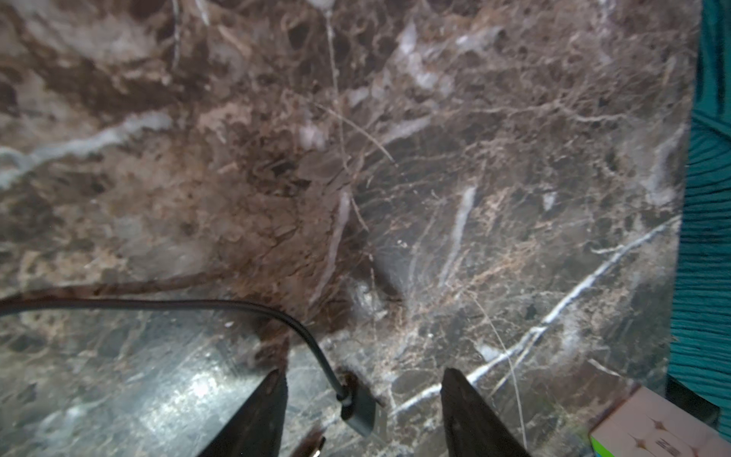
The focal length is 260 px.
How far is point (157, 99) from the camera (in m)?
0.071
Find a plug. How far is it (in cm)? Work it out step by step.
Position in the image: (364, 414)
Endpoints: (353, 428), (377, 402)
Apparent size = √((377 − 353)² + (428 − 402)²) = 35 px
Actual size ≈ 1.4 cm
Depth = focal length × actual size / apparent size = 260 × 1.4 / 35 = 10.4 cm
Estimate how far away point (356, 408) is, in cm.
10.5
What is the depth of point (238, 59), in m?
0.075
